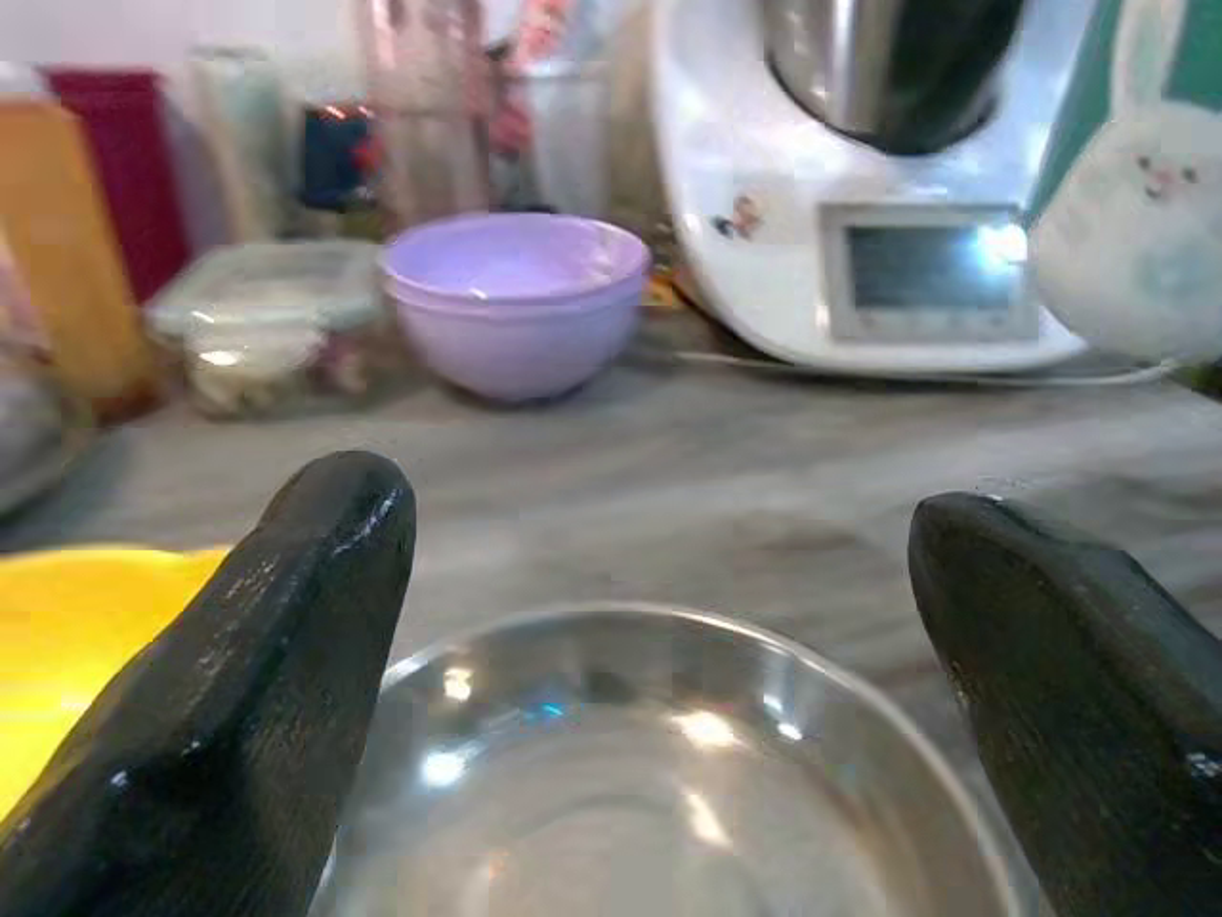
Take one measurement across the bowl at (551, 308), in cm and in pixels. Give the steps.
Real size ~ 12.3 cm
Endpoints: (398, 308), (638, 308)
Apparent size = 638 - 398 = 240 px
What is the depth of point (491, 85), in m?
0.55
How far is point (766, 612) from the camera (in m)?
0.27
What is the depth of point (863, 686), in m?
0.20
